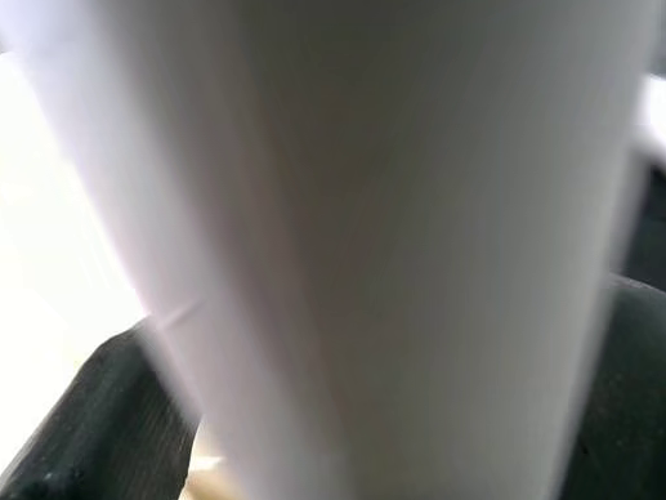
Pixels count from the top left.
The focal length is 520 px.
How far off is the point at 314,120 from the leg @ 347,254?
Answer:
12 millimeters
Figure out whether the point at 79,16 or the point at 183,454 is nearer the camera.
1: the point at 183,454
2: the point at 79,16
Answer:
2
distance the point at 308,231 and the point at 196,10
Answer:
20 millimeters
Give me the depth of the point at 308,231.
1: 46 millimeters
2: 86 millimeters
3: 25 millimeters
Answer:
1
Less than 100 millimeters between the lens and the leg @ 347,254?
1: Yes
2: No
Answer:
1
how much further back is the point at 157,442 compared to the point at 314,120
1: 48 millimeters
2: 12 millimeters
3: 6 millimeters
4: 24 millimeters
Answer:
4
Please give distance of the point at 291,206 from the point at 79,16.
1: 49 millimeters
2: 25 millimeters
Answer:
2
